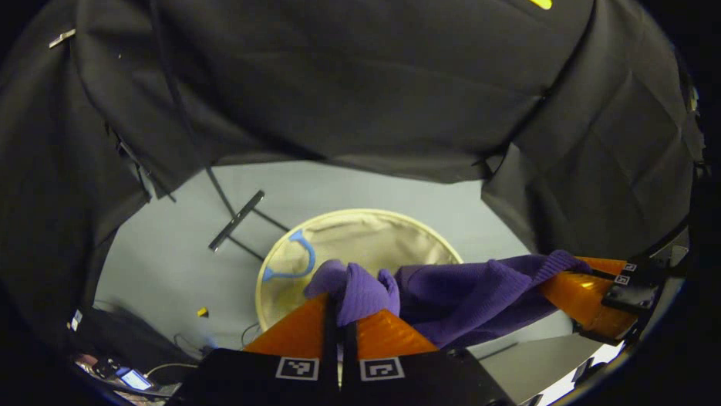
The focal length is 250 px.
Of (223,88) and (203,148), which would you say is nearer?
(223,88)

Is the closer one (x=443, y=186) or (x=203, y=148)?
(x=203, y=148)

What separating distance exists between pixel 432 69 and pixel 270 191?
2.618 feet

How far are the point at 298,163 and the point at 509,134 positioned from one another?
3.201 ft

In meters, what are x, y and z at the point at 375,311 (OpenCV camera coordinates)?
(0.009, 0.067, 0.123)

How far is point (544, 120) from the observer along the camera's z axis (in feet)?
2.569

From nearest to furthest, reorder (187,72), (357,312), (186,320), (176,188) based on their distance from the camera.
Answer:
(357,312) → (187,72) → (186,320) → (176,188)

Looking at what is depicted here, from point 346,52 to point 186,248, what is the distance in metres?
0.929

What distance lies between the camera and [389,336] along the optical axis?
0.318ft

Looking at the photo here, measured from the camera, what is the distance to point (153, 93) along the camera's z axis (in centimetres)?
51.3

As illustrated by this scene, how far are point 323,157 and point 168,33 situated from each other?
0.794 meters

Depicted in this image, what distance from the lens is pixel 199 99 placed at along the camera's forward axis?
609 mm

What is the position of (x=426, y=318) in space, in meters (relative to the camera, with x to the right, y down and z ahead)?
(0.052, 0.103, 0.169)

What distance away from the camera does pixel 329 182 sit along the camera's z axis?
1.050m

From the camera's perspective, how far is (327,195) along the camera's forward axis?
3.336ft

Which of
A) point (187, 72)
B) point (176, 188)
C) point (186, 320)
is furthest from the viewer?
point (176, 188)

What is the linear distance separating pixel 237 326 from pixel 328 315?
786mm

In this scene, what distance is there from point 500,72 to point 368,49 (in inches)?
17.36

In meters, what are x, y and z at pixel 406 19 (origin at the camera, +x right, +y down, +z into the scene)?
(0.128, -0.502, 0.438)

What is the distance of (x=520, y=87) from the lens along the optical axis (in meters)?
0.658

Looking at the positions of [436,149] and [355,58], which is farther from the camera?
[436,149]

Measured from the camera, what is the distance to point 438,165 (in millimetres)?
1112

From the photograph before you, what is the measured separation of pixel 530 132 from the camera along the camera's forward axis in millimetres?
874
